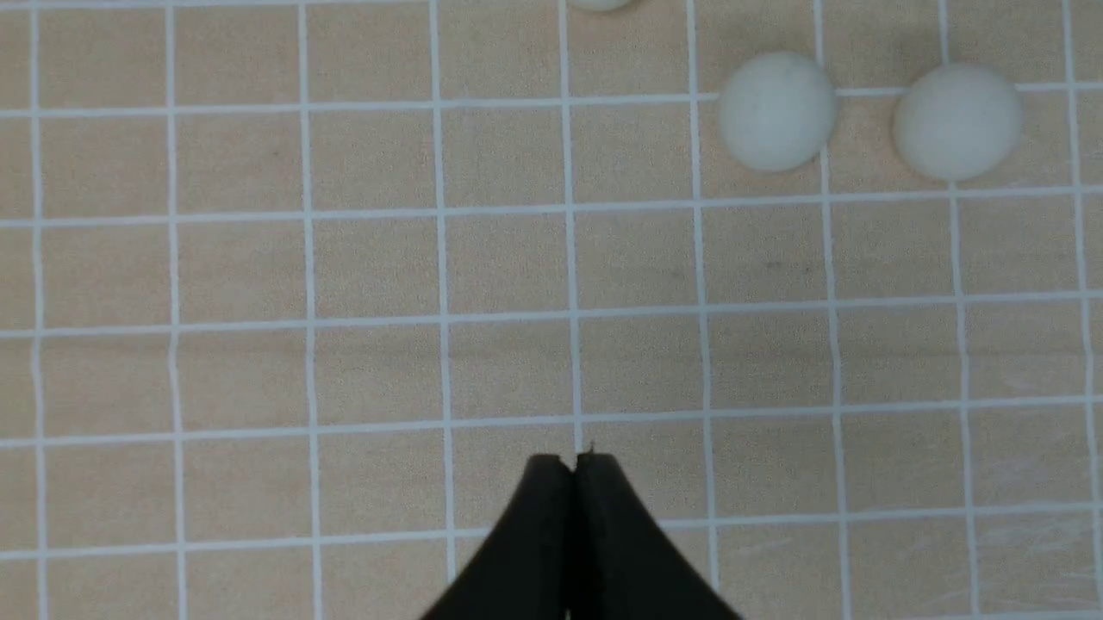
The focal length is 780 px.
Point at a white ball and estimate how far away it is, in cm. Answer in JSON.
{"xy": [959, 110], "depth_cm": 25.6}
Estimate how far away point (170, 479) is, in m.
0.277
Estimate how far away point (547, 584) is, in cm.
8.0
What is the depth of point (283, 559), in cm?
27.8
